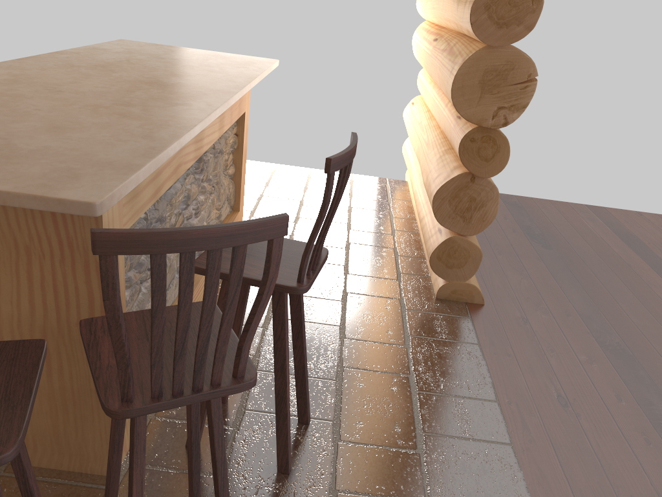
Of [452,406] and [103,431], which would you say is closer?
[103,431]

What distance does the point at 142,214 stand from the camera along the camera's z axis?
6.93 feet

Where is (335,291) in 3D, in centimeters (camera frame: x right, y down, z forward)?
(3, 28, 374)

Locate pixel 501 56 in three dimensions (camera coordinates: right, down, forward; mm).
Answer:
(923, -1035, 3095)

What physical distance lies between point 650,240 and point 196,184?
4.41 meters

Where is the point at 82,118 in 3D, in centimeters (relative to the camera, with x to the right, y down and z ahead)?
(-89, -46, 205)

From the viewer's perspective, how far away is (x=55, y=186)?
4.66 feet

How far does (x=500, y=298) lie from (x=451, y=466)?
173 cm

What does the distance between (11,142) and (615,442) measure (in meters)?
2.80

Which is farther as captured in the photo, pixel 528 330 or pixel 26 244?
pixel 528 330

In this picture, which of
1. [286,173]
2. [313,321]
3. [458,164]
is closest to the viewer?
[313,321]

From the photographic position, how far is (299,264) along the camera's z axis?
2.10m

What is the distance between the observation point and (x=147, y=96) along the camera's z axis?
2.53 metres

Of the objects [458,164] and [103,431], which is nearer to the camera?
[103,431]

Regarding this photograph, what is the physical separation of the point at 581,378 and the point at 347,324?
1.33 meters

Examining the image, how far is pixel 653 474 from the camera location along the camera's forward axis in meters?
2.55

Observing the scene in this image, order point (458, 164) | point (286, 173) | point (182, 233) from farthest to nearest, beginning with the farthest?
point (286, 173), point (458, 164), point (182, 233)

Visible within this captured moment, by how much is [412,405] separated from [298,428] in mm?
590

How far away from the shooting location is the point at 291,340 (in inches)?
125

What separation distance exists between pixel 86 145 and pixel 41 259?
0.39 meters

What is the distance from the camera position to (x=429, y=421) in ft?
8.83

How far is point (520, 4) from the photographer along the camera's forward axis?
2.85 meters

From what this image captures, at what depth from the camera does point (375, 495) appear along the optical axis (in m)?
2.26
